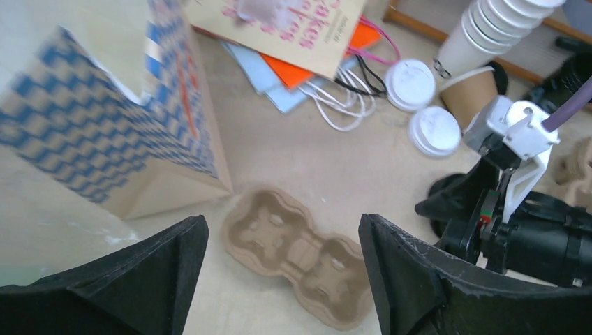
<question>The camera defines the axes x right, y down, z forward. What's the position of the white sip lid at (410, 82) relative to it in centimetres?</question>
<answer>18.6, -15.0, 50.7</answer>
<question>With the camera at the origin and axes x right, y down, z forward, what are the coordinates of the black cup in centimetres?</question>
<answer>43.0, -14.2, 48.7</answer>
